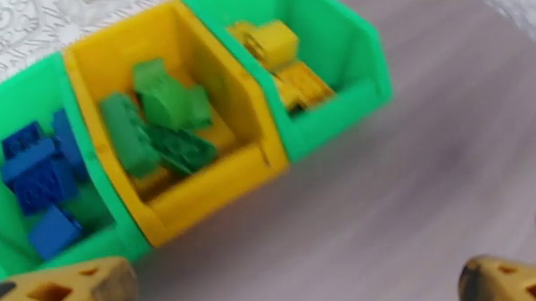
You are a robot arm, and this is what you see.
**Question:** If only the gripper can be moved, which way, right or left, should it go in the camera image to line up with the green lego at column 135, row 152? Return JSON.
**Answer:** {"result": "left"}

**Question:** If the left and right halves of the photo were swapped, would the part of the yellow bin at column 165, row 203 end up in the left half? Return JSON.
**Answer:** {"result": "no"}

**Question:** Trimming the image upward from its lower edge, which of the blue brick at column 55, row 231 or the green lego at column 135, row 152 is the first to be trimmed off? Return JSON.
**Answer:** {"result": "the blue brick"}

